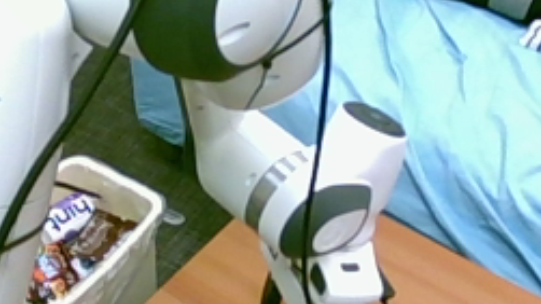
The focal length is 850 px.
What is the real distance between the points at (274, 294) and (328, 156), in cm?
27.3
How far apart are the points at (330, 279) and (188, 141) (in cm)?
19.9
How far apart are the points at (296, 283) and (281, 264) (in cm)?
4.5
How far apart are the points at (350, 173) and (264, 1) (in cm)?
40.3
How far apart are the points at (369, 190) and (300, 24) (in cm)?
28.5
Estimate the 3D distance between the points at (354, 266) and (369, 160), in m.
0.124
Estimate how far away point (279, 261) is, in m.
0.987
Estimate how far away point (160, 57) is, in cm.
42.3
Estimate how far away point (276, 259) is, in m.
0.992
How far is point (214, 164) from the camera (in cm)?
81.1
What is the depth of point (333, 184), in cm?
76.9
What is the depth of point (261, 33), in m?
0.415
